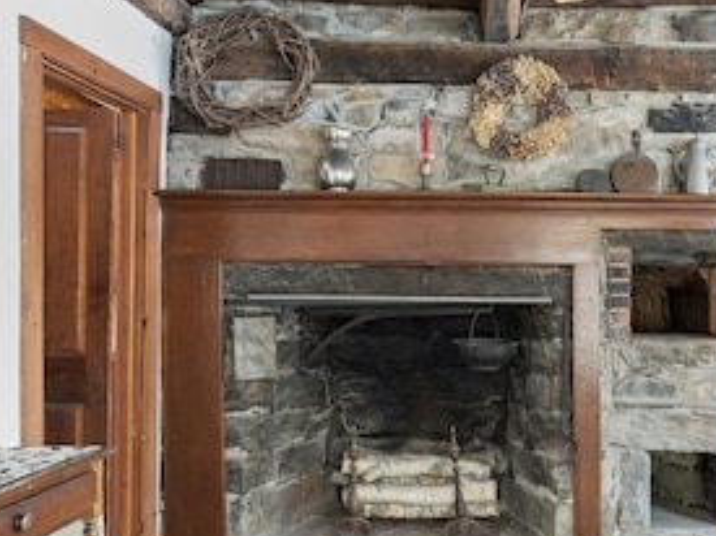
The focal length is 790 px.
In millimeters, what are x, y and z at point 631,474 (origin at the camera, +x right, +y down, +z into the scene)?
(1116, 846, 3044)

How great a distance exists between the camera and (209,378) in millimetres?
3284

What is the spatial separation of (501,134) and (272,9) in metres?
1.09

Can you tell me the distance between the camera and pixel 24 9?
2.51m

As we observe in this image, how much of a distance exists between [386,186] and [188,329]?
3.20ft

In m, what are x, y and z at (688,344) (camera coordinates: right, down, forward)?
(1.34, 0.31, 3.00)

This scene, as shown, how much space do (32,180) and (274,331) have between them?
123cm

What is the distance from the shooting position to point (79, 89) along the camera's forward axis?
9.55ft

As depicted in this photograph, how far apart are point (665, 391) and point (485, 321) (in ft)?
3.18

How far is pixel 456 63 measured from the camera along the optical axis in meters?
3.24

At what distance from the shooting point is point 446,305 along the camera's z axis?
3.44 metres

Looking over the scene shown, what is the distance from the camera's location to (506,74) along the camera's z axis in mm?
3130

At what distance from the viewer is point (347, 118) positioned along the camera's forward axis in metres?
3.33

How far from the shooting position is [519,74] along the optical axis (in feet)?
10.2

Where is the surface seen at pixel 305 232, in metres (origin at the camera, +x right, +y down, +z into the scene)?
(-0.18, -0.14, 3.22)

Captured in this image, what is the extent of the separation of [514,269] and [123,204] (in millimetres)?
1516

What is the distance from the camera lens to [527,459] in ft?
11.0

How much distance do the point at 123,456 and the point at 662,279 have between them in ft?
8.25
